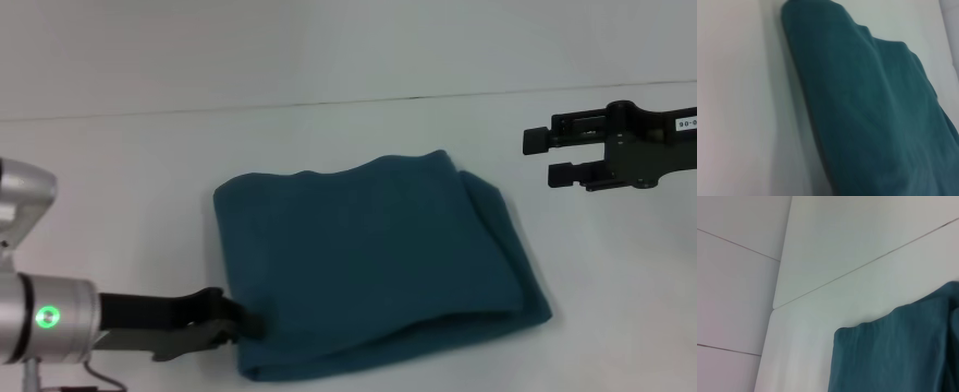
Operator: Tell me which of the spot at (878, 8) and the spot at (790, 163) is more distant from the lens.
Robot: The spot at (878, 8).
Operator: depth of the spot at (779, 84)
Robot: About 8 inches.
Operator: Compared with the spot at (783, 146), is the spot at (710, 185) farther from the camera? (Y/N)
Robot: N.
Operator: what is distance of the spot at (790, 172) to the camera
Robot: About 7 inches.
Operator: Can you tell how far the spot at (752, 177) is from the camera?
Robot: About 6 inches.
